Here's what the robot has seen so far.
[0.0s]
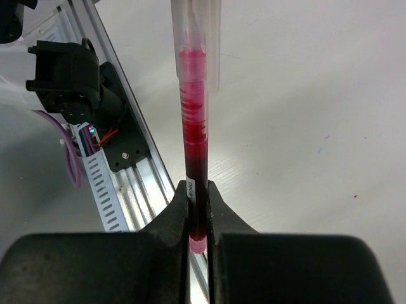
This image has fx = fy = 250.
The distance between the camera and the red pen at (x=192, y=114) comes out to 8.9 centimeters.
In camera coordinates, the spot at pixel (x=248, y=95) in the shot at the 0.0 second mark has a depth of 36.6 centimeters.
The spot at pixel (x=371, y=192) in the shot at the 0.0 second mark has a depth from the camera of 29.7 centimeters.
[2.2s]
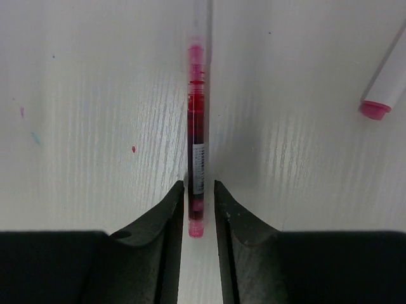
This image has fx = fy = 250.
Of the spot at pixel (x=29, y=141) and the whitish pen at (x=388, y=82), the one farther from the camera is the spot at pixel (x=29, y=141).
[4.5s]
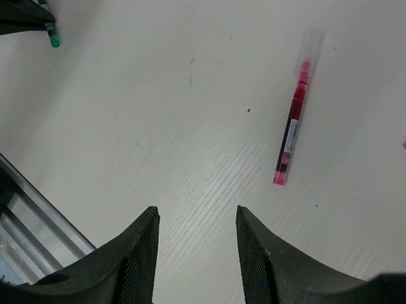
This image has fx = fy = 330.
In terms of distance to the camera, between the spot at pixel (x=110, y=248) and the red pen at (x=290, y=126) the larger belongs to the red pen at (x=290, y=126).
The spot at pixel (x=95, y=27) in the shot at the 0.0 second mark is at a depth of 48.4 centimeters.
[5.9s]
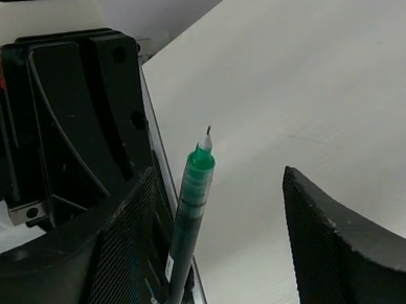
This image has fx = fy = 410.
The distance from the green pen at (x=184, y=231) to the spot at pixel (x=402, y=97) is 29.3 centimeters.
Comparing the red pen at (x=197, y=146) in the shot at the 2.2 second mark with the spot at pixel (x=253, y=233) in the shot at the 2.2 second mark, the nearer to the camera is the spot at pixel (x=253, y=233) in the shot at the 2.2 second mark.
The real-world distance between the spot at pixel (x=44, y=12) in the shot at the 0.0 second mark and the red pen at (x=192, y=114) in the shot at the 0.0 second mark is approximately 62.3 centimeters.
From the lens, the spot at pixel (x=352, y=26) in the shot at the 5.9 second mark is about 42.0 centimeters away.
